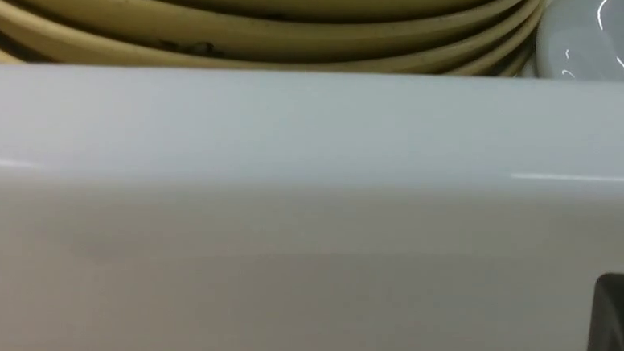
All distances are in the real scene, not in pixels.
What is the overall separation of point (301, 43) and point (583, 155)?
8.6 cm

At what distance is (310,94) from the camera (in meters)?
0.106

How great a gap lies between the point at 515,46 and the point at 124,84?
0.462ft

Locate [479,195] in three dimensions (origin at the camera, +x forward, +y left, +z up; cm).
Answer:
(9.5, -2.2, -0.3)

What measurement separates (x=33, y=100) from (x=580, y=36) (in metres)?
0.179

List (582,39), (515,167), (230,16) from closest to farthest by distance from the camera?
(515,167)
(230,16)
(582,39)

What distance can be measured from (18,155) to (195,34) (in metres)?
0.073

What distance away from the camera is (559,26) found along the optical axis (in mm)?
229

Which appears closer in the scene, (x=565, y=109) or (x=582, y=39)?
(x=565, y=109)

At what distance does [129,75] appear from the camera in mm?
109

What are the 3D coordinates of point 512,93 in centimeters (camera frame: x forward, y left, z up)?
(10.6, -3.0, 1.2)

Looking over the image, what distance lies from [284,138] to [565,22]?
164 millimetres

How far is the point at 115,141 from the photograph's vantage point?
0.327ft

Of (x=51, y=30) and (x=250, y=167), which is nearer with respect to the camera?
(x=250, y=167)

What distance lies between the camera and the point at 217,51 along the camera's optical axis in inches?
6.67

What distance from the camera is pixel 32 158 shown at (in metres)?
0.098

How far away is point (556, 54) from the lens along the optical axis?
22.1 cm

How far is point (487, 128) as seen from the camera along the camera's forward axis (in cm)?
10.0

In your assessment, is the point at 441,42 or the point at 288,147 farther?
the point at 441,42

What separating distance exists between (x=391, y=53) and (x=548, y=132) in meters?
0.086

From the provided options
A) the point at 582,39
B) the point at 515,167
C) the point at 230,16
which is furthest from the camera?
the point at 582,39

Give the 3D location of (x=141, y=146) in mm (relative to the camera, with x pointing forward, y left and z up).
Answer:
(99, 22, 4)

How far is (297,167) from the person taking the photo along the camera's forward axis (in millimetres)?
96
